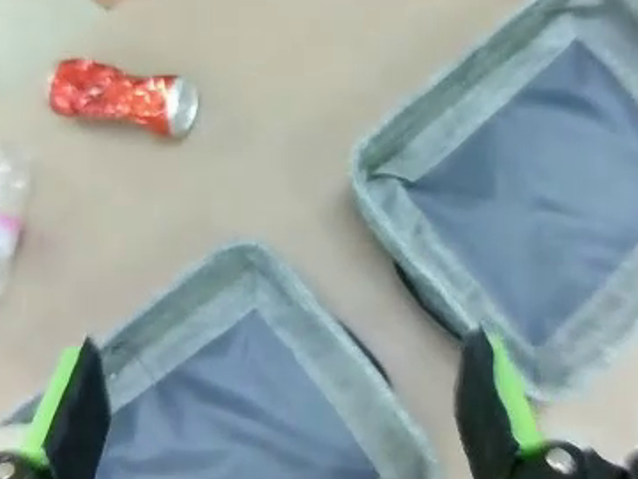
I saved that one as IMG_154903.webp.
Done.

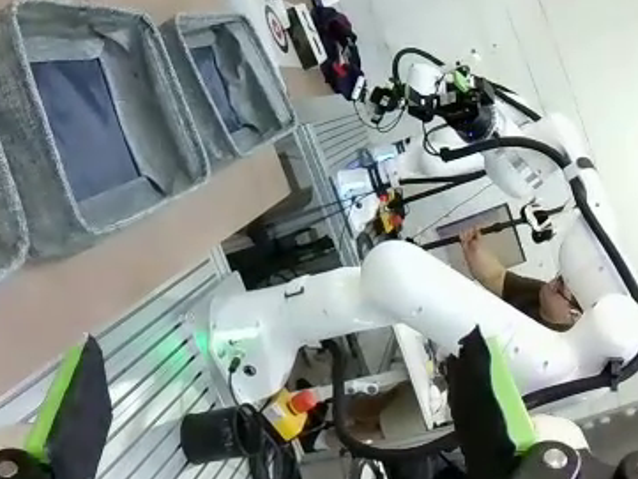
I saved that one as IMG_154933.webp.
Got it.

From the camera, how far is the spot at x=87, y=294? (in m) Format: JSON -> {"result_m": 0.602}
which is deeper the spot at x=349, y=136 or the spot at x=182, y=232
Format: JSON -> {"result": "spot at x=349, y=136"}
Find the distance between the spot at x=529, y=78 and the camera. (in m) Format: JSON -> {"result_m": 3.380}
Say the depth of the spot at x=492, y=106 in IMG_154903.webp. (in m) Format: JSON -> {"result_m": 0.499}
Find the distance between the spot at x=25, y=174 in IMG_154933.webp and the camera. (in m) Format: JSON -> {"result_m": 0.494}
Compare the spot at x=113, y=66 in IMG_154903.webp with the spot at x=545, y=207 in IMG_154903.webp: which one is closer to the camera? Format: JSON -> {"result": "spot at x=545, y=207 in IMG_154903.webp"}
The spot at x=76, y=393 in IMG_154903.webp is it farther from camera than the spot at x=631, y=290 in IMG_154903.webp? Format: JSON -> {"result": false}
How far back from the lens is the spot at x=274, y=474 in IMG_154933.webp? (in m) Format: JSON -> {"result_m": 1.081}
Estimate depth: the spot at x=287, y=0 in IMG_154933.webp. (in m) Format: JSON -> {"result_m": 2.320}
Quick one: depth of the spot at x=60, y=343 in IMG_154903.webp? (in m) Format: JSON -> {"result_m": 0.504}
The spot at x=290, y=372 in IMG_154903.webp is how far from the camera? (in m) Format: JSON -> {"result_m": 0.474}
